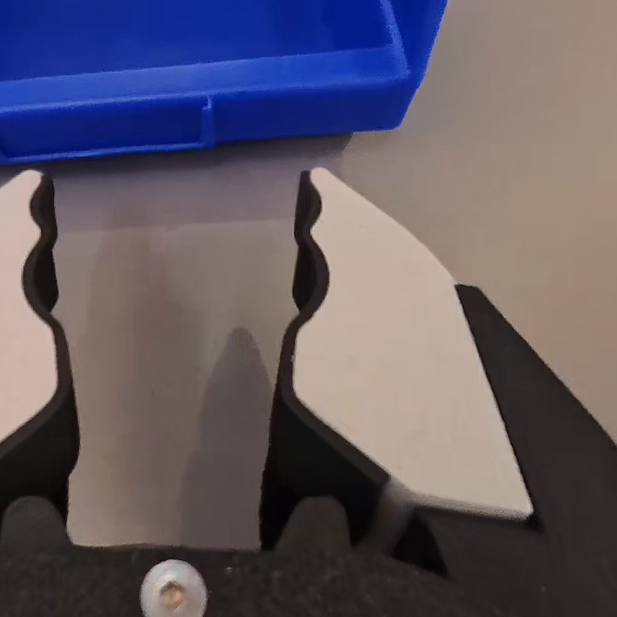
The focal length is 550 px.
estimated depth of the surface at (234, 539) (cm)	17
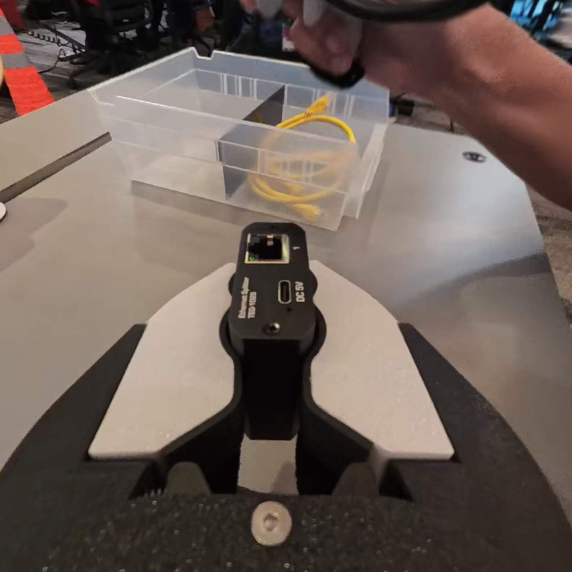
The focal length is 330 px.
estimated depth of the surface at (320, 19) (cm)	20
